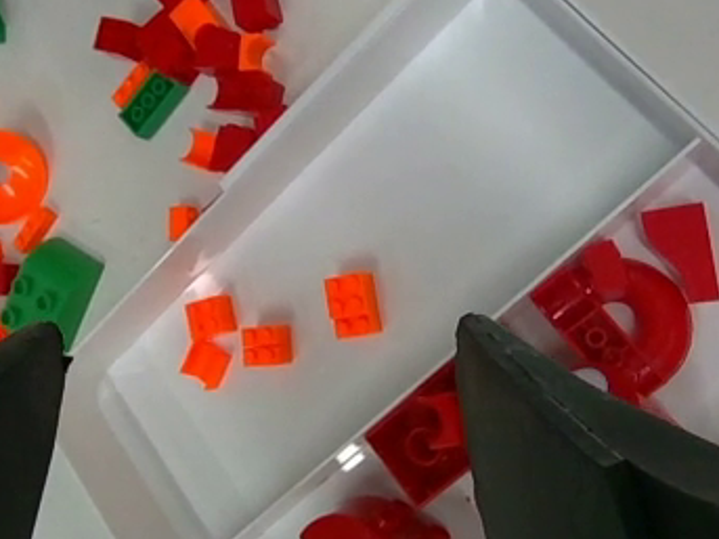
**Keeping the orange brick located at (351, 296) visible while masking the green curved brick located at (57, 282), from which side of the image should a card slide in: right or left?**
left

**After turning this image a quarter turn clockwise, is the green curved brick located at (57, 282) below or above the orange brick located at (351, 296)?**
above

